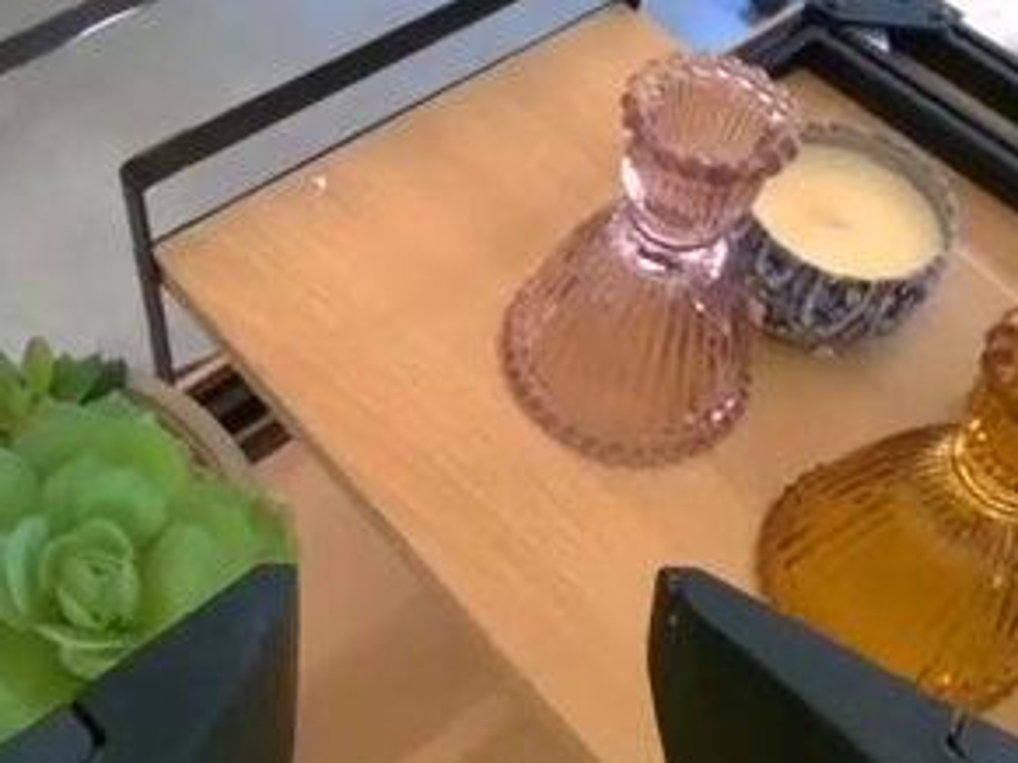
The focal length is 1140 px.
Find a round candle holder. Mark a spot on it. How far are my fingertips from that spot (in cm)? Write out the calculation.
Where the fingertips would meet: at (472, 615), depth ≈ 11.0 cm
Round candle holder: at (827, 306), depth ≈ 30.4 cm
Forward = object depth - fingertip depth = 30.4 - 11.0 = 19.4 cm
Right of the fingertips ≈ 11.4 cm
Down from the fingertips ≈ -4.9 cm
Distance = √(forward² + right² + down²) = √(19.4² + 11.4² + (-4.9)²) = 23.0 cm
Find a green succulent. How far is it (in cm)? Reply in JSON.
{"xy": [82, 540], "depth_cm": 27.4}
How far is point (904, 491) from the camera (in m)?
0.253
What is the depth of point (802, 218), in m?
0.307
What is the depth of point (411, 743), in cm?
41.0
